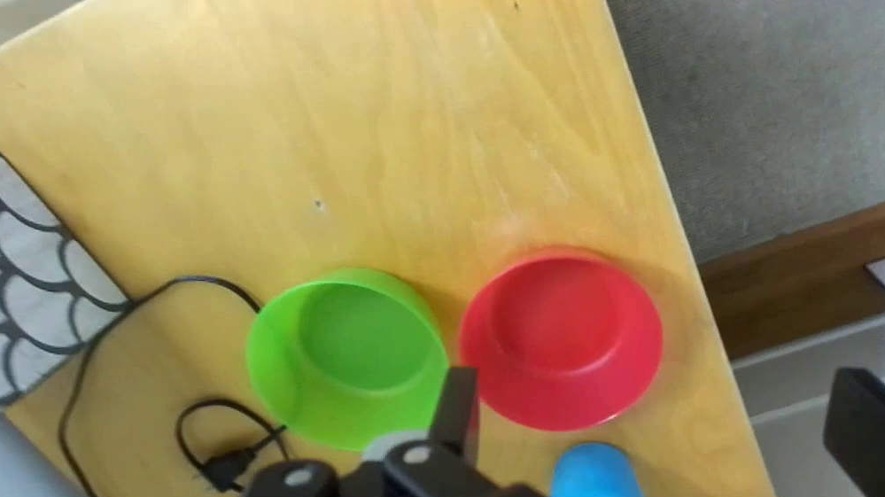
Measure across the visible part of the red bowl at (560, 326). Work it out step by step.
True size ≈ 11.5 cm
Opposite edges: (515, 263), (607, 419)
Size in the image = sqrt((607 - 515)^2 + (419 - 263)^2) = 181 px
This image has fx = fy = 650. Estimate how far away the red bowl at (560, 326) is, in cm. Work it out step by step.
Depth = focal length * true size / size in the image = 650 * 11.5 / 181 = 41.3 cm
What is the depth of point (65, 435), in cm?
46.5
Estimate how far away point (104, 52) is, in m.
0.347
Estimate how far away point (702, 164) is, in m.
1.142
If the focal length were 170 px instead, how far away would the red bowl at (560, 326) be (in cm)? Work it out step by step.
Depth = focal length * true size / size in the image = 170 * 11.5 / 181 = 10.8 cm
